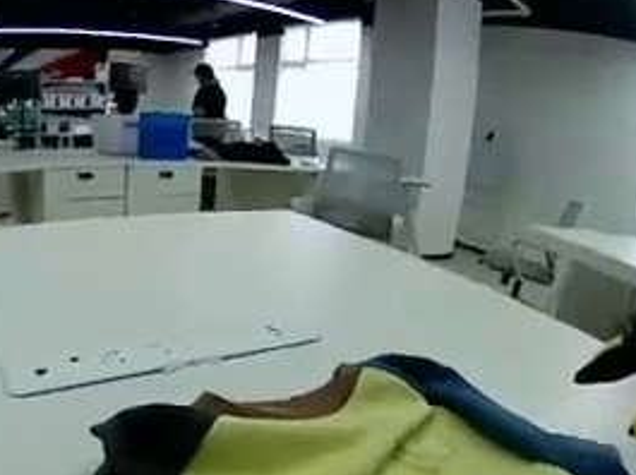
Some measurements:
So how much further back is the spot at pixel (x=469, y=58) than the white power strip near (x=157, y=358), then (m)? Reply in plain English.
by 4.1 meters
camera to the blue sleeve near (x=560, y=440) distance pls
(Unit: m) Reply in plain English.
Estimated at 0.3 meters.
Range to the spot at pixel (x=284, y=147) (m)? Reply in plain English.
Roughly 4.5 meters.
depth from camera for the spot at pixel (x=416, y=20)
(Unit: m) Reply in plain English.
Somewhere near 4.2 meters.
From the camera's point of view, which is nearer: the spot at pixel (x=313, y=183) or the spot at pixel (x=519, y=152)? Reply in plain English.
The nearer one is the spot at pixel (x=313, y=183).
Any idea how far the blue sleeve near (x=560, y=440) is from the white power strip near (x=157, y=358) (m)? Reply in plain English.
Roughly 0.3 meters.
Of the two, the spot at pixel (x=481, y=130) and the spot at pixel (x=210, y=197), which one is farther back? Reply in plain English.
I'd go with the spot at pixel (x=481, y=130).
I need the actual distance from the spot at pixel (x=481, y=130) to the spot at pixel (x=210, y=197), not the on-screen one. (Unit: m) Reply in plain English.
roughly 3.0 meters
